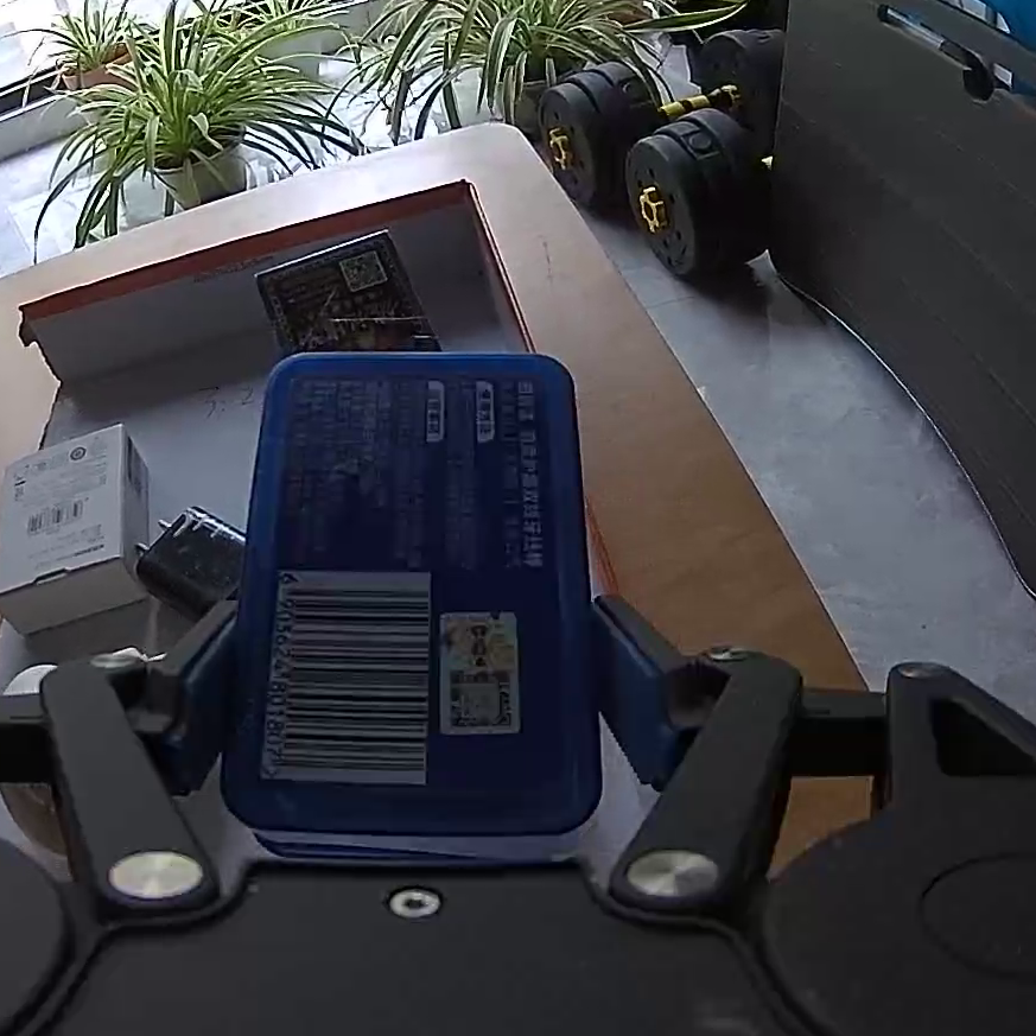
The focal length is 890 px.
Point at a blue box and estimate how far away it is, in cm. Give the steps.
Position in the image: (412, 601)
Edge pixels: (240, 594), (589, 594)
Apparent size = 589 - 240 = 349 px
True size: about 5.0 cm
Depth = focal length * true size / apparent size = 890 * 5.0 / 349 = 12.8 cm
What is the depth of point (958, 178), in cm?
60.9
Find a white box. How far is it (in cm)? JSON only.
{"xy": [76, 515], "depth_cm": 31.5}
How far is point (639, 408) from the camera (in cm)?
33.1
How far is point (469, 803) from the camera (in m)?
0.11
